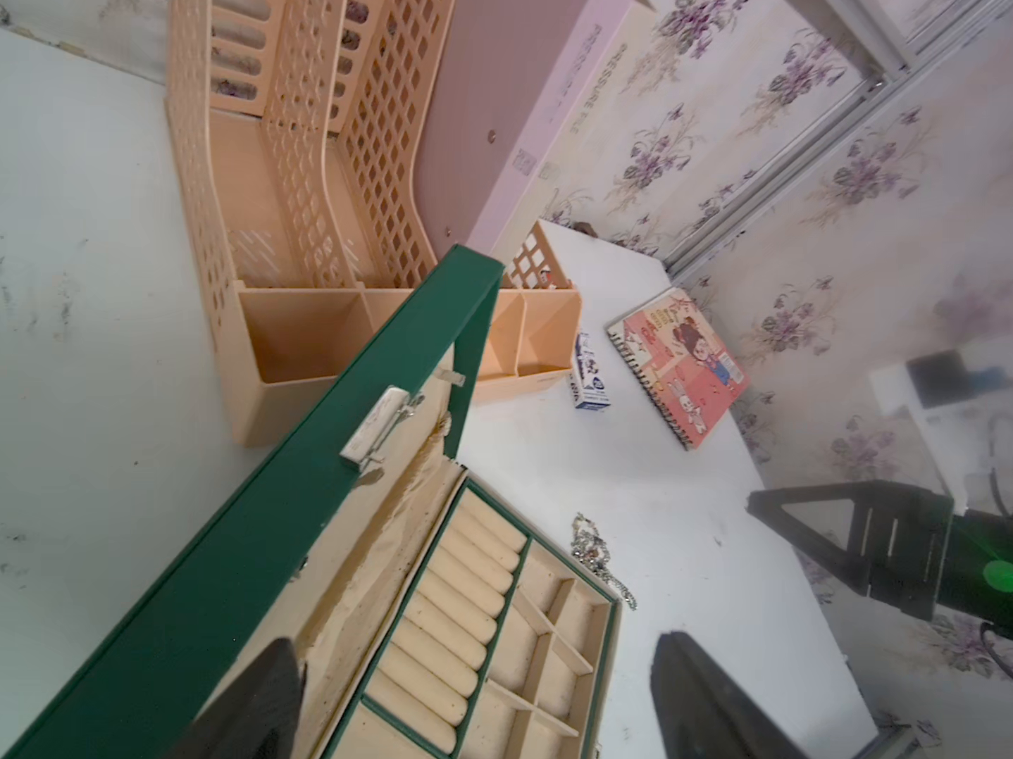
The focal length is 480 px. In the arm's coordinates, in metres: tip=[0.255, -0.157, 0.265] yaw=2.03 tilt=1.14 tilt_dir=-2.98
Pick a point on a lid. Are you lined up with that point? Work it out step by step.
Lid: at (132, 697)
Going straight down, the gripper lands at: (241, 699)
Offset right in the image ~ -0.056 m
Offset up in the image ~ -0.006 m
Image right, in the arm's axes = (cos(yaw), sin(yaw)) = (cos(2.03), sin(2.03)) = (-0.443, 0.896)
Image up, in the arm's axes = (-sin(yaw), cos(yaw)) = (-0.896, -0.443)
Move = offset right * image right + offset up * image up = -0.056 * (-0.443, 0.896) + (-0.006) * (-0.896, -0.443) = (0.030, -0.048) m
New position = tip + move = (0.255, -0.157) + (0.030, -0.048) = (0.285, -0.205) m
Distance to move = sqrt(0.030**2 + (-0.048)**2) = 0.057 m
Lined up (within 0.02 m)? 0.057 >= 0.02, so no
